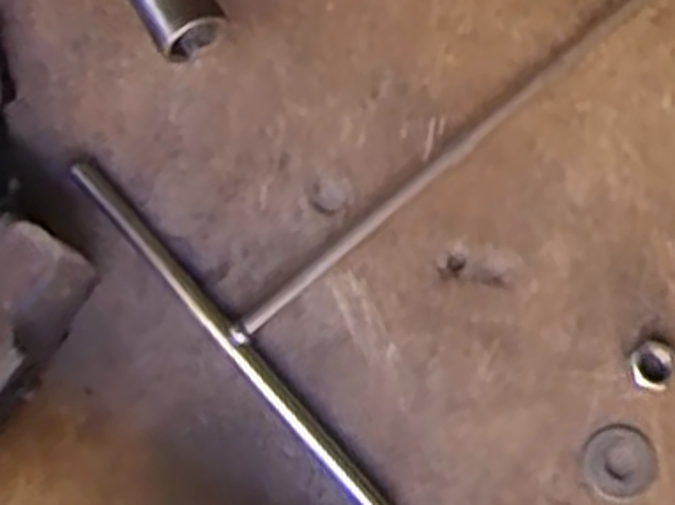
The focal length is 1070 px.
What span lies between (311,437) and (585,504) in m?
0.11

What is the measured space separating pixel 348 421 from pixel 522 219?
11.4 cm

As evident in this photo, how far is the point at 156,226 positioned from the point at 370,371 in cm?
10.7

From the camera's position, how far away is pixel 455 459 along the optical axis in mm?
433

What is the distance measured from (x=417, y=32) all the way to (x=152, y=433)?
21.0 centimetres

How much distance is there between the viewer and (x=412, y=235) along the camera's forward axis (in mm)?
454

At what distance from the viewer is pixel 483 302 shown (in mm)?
451

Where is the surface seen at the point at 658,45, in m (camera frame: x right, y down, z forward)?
(0.145, -0.094, 0.486)

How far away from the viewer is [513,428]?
1.437ft

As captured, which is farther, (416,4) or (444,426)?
(416,4)

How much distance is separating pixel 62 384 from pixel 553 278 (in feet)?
0.68

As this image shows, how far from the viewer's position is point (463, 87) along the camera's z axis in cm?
47.5

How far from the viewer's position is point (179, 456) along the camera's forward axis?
429mm

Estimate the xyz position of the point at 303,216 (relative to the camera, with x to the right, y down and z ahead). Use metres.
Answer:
(-0.015, -0.015, 0.455)

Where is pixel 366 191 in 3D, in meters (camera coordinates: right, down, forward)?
(0.012, -0.026, 0.459)

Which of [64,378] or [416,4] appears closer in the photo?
[64,378]

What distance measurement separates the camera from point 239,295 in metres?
0.44

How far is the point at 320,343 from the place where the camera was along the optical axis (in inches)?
17.34

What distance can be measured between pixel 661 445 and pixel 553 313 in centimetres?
6.7

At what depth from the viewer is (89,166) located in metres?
0.45
